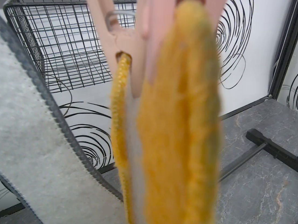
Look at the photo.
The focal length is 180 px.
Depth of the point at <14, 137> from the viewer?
10.1 cm

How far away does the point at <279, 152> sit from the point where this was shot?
44.9 cm

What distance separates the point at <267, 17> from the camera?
56.9 cm

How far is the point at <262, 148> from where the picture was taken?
47.9 cm

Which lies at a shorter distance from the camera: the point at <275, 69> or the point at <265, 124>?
the point at <265, 124>

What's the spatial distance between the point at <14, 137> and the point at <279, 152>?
56.1 cm

